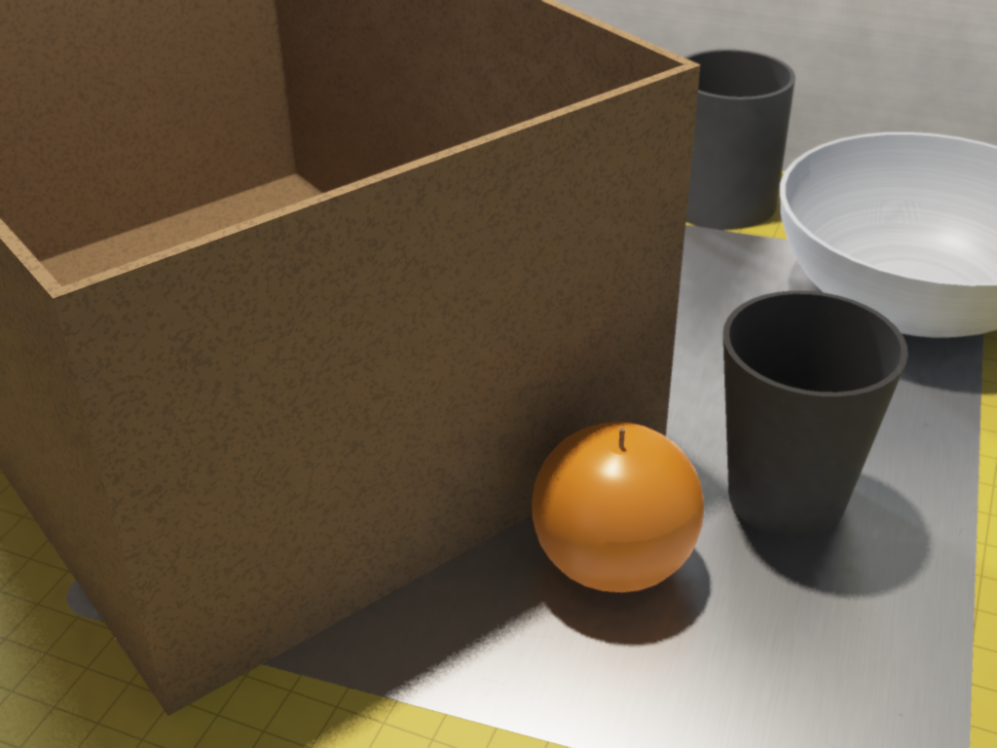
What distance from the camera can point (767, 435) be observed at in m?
0.583

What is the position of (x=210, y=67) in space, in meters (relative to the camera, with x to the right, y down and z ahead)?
(-0.197, -0.209, 0.847)

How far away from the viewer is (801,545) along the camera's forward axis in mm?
621

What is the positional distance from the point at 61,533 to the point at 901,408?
457 millimetres

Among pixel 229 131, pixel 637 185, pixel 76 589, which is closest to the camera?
pixel 637 185

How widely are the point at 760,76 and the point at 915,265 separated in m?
0.173

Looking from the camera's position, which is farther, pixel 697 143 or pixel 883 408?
pixel 697 143

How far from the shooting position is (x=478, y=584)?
1.977ft

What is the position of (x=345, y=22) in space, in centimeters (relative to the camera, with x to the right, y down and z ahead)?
(-9.7, -22.3, 78.6)

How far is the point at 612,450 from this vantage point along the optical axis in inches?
22.28

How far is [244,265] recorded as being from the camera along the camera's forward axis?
451 millimetres

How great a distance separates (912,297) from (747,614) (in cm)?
22.3

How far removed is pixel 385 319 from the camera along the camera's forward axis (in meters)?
0.508

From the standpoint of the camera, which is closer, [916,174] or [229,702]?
[229,702]

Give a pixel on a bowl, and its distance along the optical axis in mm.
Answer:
(900, 227), 837 mm

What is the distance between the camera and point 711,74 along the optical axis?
88.0cm

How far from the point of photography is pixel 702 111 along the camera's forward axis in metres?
0.821

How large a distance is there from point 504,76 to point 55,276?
34.9 centimetres
